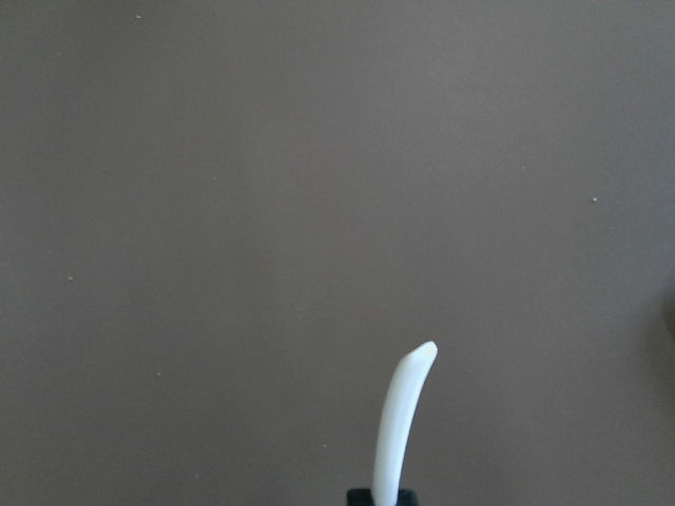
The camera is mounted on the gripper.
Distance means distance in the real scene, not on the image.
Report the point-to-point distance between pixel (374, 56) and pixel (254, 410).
24.0 cm.
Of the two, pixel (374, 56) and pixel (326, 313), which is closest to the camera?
Pixel (326, 313).
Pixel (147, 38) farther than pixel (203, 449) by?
10.6 cm.
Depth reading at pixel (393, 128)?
31.1 cm.
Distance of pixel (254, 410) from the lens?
27.2 cm.
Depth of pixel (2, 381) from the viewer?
30.9 cm.
